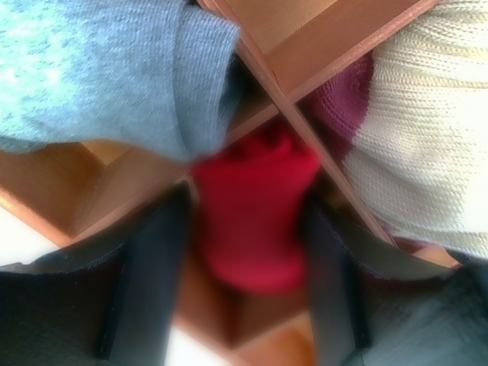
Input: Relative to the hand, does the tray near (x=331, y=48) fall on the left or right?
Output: right
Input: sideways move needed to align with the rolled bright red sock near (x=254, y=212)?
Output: right by 0.5 centimetres
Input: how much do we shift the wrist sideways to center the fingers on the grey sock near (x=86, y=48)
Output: left by 4.0 centimetres
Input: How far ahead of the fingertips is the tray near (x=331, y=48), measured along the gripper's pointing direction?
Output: around 1.7 centimetres
